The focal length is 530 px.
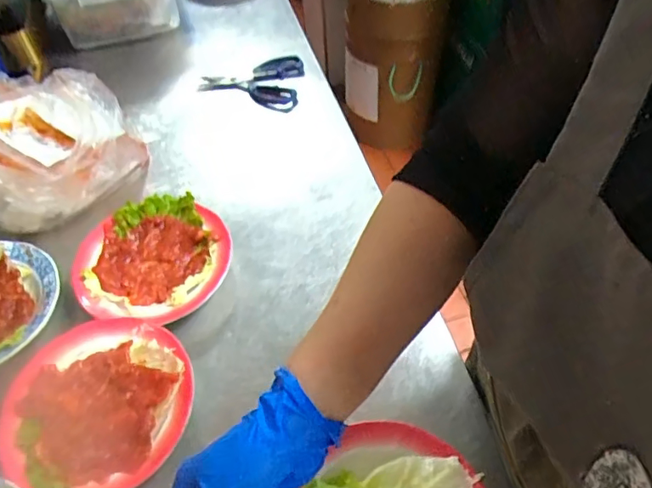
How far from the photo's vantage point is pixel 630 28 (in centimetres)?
19.8

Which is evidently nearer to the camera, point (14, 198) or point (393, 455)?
point (393, 455)

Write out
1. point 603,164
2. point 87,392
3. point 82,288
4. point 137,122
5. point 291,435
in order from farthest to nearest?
point 137,122
point 82,288
point 87,392
point 291,435
point 603,164

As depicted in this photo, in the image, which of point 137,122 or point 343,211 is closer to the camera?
point 343,211

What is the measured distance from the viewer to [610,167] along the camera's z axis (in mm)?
212

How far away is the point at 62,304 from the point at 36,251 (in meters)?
0.084

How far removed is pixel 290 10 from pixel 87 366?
64.5 centimetres

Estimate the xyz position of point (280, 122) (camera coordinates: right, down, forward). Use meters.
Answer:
(-0.066, -0.179, 0.775)

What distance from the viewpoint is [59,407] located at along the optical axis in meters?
0.485

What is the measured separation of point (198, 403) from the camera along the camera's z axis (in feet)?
1.633

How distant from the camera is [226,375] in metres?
0.517

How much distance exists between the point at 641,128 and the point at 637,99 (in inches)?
0.44

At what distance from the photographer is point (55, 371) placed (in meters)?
0.497

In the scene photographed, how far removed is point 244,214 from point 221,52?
339 mm

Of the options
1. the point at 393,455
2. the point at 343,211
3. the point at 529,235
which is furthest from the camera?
the point at 343,211

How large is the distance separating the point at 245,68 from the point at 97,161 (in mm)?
312

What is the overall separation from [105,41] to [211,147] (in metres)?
0.249

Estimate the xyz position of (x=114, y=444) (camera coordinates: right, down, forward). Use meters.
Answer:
(-0.184, 0.174, 0.460)

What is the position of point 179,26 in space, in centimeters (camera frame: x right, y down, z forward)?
(-23.8, -35.3, 85.9)

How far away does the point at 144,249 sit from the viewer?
0.590m

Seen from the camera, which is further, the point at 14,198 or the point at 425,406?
the point at 14,198

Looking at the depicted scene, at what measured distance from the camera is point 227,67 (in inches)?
31.31

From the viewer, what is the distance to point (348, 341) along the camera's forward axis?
0.330 metres
